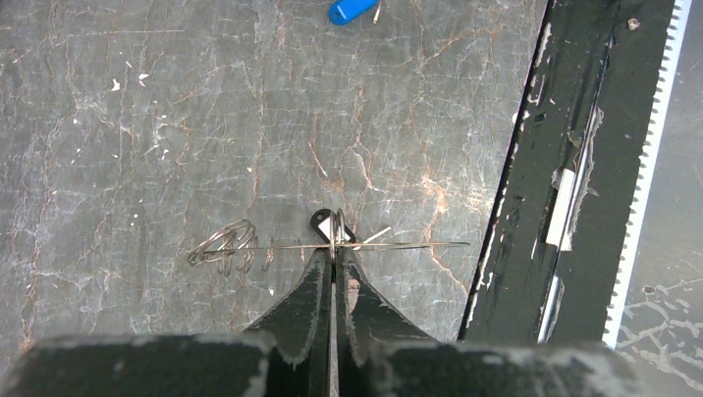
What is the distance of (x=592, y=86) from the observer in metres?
0.396

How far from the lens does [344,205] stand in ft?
1.200

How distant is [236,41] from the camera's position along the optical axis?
0.380 meters

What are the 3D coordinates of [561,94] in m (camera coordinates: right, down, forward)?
(0.192, -0.095, 0.394)

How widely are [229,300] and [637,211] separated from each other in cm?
36.4

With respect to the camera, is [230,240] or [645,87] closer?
[230,240]

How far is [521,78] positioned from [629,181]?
0.436 ft

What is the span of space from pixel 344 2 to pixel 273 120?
0.122 m

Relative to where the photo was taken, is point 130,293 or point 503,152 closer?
point 130,293

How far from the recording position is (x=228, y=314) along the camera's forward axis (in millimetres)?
346

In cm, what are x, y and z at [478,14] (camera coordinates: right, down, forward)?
(11.8, -17.3, 40.0)

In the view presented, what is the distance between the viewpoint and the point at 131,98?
36.6 cm

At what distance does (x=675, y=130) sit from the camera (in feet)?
1.293

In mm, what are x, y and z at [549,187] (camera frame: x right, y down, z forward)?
(175, -9, 380)

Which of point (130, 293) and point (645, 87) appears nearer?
point (130, 293)

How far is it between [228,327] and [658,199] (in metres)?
0.392

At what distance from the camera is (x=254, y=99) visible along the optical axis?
0.374m

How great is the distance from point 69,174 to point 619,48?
509 mm

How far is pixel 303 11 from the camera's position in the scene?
389mm

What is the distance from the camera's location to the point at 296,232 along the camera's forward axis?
36.0 cm

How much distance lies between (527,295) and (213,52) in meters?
0.348
